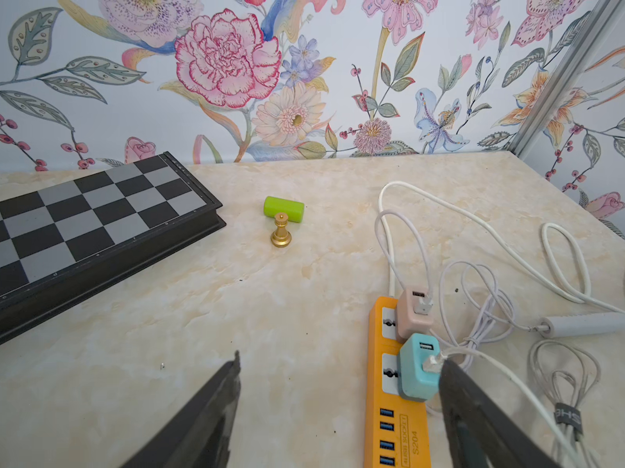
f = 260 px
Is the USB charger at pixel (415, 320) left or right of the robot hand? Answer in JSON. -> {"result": "right"}
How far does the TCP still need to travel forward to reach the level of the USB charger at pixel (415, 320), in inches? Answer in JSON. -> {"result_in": 4.8}
